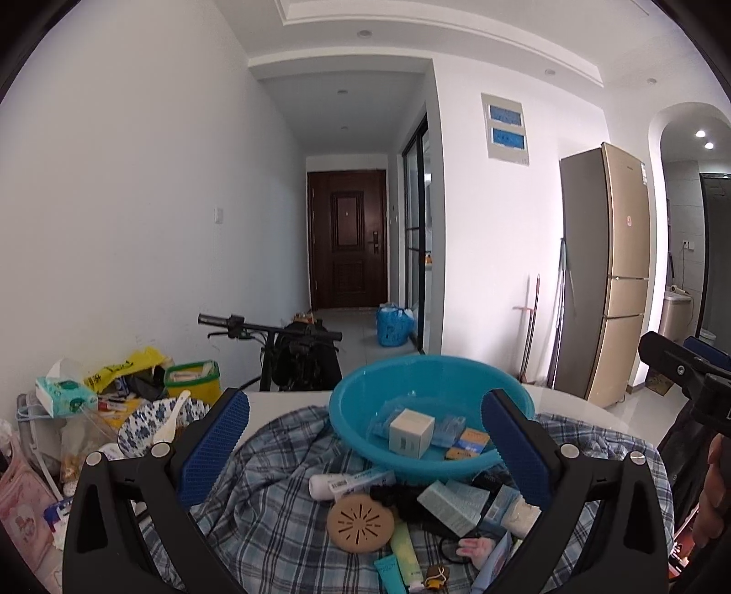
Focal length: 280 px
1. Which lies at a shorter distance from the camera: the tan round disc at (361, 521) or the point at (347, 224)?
The tan round disc at (361, 521)
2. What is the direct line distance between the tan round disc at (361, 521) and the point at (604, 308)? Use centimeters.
Approximately 178.7 centimeters
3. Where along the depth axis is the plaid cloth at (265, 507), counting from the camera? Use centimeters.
Approximately 26.8 centimeters
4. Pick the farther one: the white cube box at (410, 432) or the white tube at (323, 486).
The white cube box
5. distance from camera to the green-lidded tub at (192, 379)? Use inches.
Approximately 20.3 inches
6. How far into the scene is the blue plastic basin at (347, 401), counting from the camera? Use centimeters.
Approximately 47.5 centimeters
